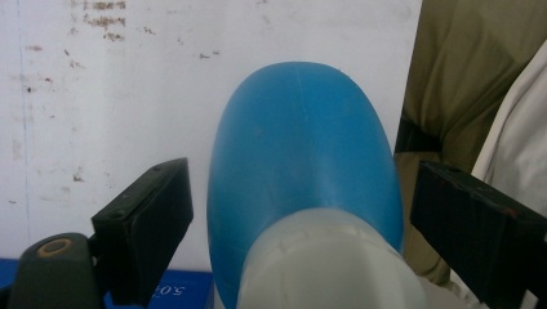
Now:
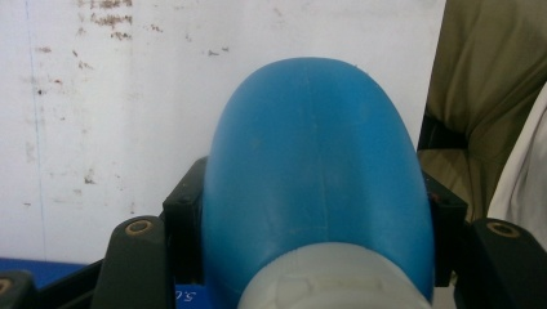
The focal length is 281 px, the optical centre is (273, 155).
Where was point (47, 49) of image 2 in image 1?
[37, 48]
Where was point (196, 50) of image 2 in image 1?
[188, 53]
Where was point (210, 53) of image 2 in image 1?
[202, 56]
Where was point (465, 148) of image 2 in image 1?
[439, 151]
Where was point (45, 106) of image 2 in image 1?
[34, 103]
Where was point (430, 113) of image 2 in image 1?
[407, 118]
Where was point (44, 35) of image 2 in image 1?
[35, 34]
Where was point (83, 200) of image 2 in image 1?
[71, 197]
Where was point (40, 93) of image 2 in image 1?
[29, 91]
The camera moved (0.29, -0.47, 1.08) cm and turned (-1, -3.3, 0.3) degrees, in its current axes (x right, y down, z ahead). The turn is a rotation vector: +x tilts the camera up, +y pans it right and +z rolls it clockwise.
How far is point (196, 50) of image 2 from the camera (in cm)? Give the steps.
Match in image 1: (188, 53)
Lens distortion: small
Without the rotation = (188, 53) rotated by (1, 3.3, -0.3) degrees = (204, 49)
Disparity in x = 204 - 196 = 8 px, too small to triangulate
Estimated depth ≈ 20.4 cm
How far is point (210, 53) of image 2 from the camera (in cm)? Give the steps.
Match in image 1: (202, 56)
Lens distortion: small
Without the rotation = (202, 56) rotated by (1, 3.3, -0.3) degrees = (218, 52)
Disparity in x = 218 - 210 = 8 px, too small to triangulate
Estimated depth ≈ 20.5 cm
